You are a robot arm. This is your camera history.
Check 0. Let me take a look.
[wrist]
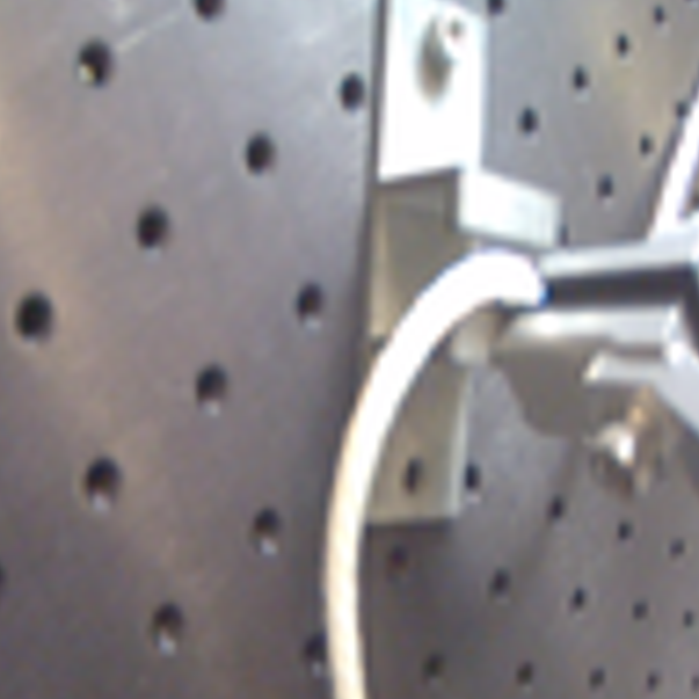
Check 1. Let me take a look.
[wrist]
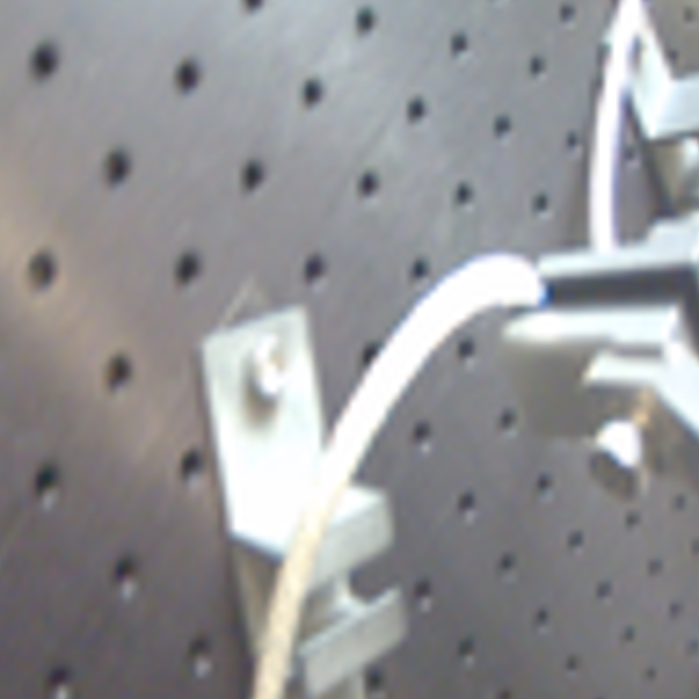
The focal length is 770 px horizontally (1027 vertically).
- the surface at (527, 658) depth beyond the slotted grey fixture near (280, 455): 57 millimeters
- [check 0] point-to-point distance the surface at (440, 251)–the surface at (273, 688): 78 millimeters
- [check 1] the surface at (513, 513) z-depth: 239 millimeters
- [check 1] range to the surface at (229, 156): 182 millimeters
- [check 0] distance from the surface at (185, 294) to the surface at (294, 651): 60 millimeters
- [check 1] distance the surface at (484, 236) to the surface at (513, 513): 67 millimeters
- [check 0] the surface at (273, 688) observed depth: 151 millimeters
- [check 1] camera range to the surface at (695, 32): 305 millimeters
